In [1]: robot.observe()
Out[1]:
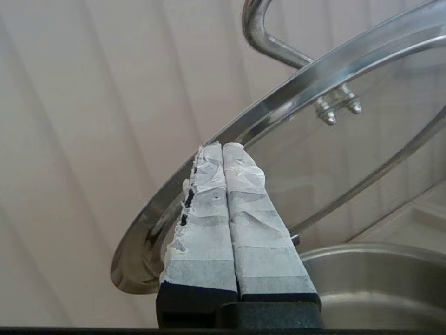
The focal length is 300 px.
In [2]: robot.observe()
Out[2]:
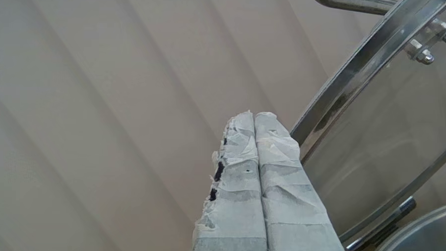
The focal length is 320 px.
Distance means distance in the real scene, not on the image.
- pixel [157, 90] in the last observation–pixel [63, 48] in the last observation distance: 9.2 cm
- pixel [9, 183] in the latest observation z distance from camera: 29.5 cm
